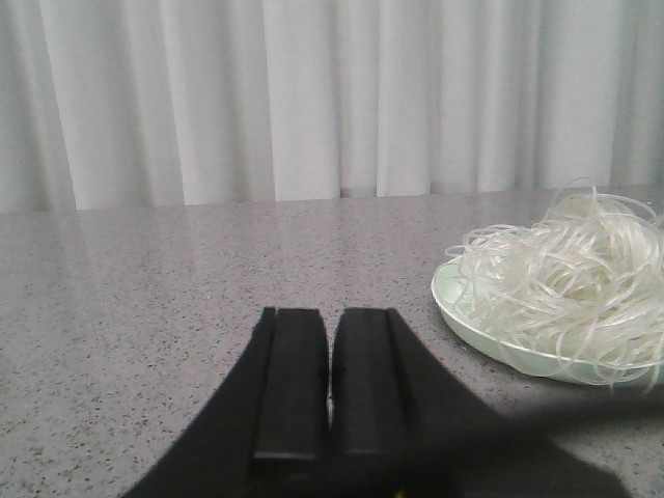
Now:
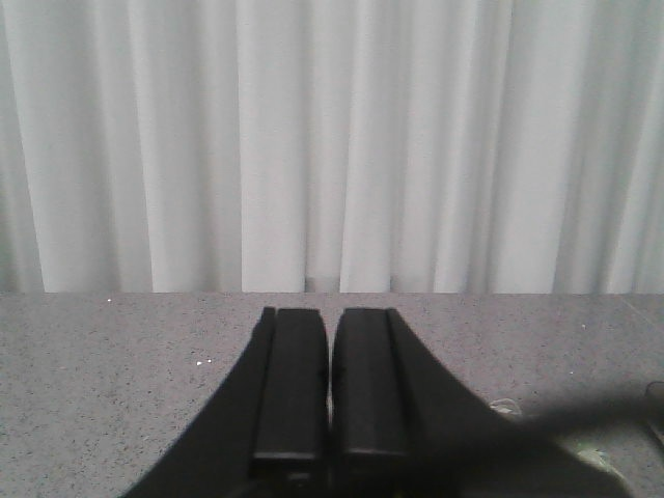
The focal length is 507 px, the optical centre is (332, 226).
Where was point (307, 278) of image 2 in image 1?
[342, 188]
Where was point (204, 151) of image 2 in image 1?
[228, 54]
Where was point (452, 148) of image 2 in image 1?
[489, 25]
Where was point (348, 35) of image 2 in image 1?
out of view
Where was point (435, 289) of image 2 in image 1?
[479, 188]
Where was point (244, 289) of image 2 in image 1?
[277, 199]
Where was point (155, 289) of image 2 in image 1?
[186, 206]
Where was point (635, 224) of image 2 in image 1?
out of view
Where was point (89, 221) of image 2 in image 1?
[118, 138]
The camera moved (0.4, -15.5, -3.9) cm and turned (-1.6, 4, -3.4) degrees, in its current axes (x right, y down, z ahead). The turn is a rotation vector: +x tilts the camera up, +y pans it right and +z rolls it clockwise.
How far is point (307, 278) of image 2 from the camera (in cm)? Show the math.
Same point in image 1: (342, 188)
Lens distortion: small
With the camera's turn undone = (342, 188) rotated by (1.6, -4, 3.4) degrees = (309, 173)
Disparity in y = 173 - 278 = -105 px
Pixels from centre = 173 - 226 = -53 px
Depth = (focal length * move down - pixels from centre * move ahead) / disparity = (507 * (-15.5) - (-53) * (-3.9)) / (-105) = (-7858.5 - 206.7) / (-105) = -8065.2 / (-105) = 76.8 cm
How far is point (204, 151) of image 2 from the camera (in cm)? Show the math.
Same point in image 1: (228, 54)
Lens distortion: small
With the camera's turn undone = (228, 54) rotated by (1.6, -4, 3.4) degrees = (200, 28)
Disparity in y = 28 - 151 = -123 px
Pixels from centre = 28 - 226 = -198 px
Depth = (focal length * move down - pixels from centre * move ahead) / disparity = (507 * (-15.5) - (-198) * (-3.9)) / (-123) = (-7858.5 - 772.2) / (-123) = -8630.7 / (-123) = 70.2 cm
